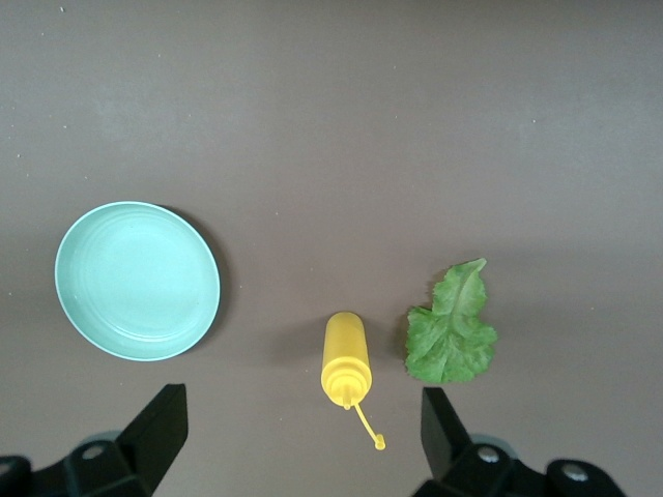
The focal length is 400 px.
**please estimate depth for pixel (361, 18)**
43.8 centimeters

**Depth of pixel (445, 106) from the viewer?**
45.4 centimeters

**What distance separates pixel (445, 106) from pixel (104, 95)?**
39.3 centimeters

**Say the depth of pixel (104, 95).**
45.9 centimeters

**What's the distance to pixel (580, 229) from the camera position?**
47.9 centimeters

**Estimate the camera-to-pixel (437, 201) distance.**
47.6 centimeters

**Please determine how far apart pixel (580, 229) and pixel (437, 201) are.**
17.7 centimeters

